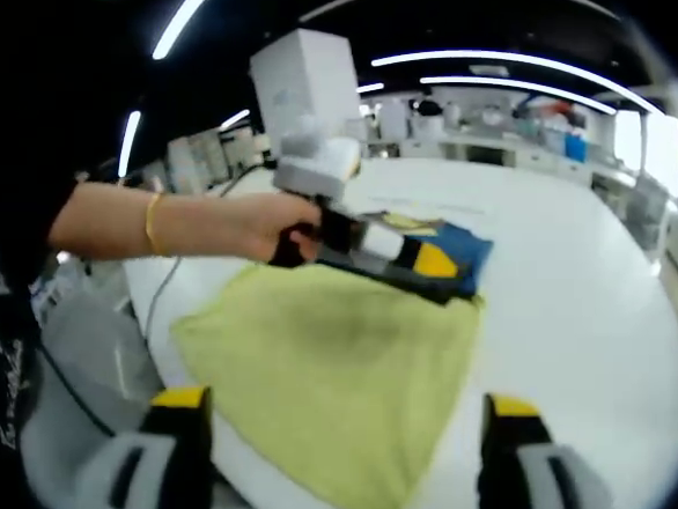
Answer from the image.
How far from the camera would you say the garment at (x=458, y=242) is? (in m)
Relative to the camera, the garment at (x=458, y=242) sits at a depth of 0.349 metres.
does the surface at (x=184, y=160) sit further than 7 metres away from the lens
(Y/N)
N
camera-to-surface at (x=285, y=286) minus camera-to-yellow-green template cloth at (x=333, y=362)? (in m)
Compared with the yellow-green template cloth at (x=333, y=362), the surface at (x=285, y=286) is farther from the lens by 0.125 metres.
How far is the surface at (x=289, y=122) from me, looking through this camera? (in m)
The distance from the camera to the surface at (x=289, y=122) is 2.781 metres.
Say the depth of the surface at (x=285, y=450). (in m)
From the viewpoint of this photo, the surface at (x=285, y=450) is 0.138 metres away.
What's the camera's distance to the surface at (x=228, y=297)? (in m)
By my estimate, the surface at (x=228, y=297) is 0.338 metres from the camera.
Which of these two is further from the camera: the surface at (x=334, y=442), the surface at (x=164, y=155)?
In this photo, of the surface at (x=334, y=442) and the surface at (x=164, y=155), the more distant one is the surface at (x=164, y=155).
